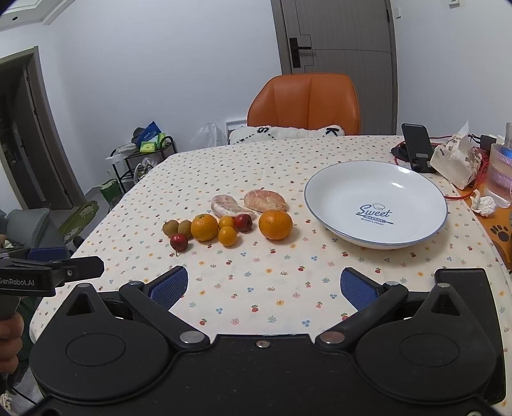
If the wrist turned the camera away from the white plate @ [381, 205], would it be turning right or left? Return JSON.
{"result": "left"}
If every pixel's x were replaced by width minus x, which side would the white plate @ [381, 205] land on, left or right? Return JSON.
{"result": "left"}
